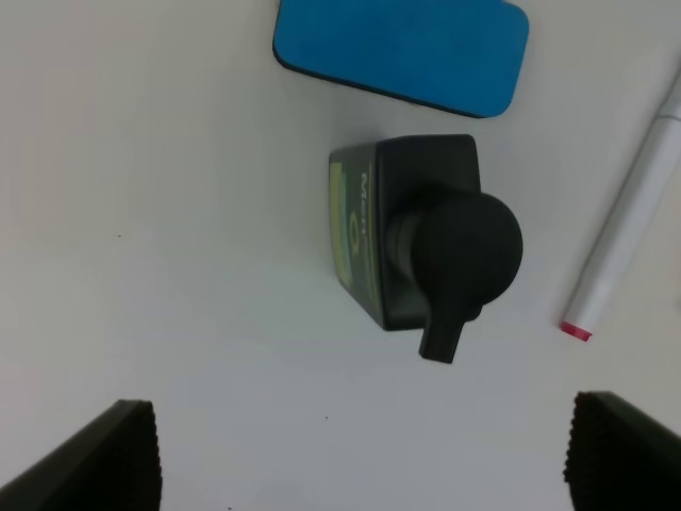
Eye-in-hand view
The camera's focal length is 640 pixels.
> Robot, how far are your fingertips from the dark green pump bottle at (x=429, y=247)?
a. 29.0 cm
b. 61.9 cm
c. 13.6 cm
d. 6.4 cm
d. 6.4 cm
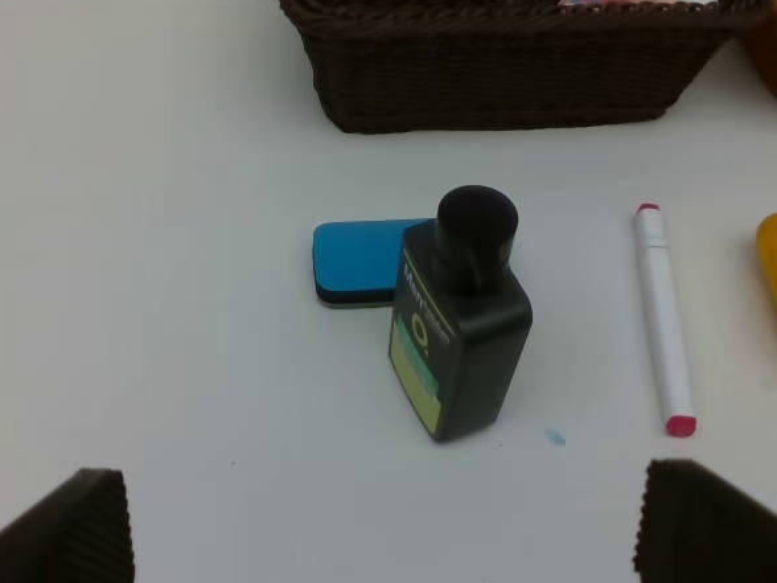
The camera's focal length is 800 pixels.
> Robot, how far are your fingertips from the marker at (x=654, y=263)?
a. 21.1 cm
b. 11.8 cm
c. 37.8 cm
c. 37.8 cm
